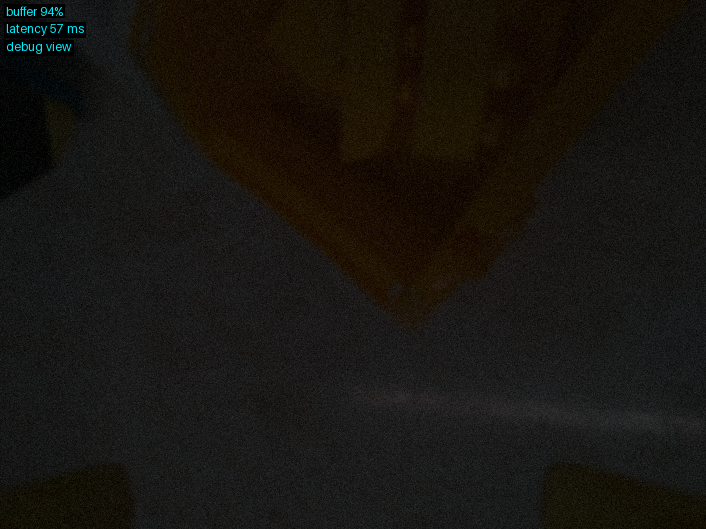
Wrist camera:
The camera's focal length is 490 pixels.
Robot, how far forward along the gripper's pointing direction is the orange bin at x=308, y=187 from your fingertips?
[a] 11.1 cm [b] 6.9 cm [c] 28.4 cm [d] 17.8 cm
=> a
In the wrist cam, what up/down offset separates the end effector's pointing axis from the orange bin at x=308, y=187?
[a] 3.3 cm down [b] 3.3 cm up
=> b
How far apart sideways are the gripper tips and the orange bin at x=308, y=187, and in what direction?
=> 1.0 cm to the left
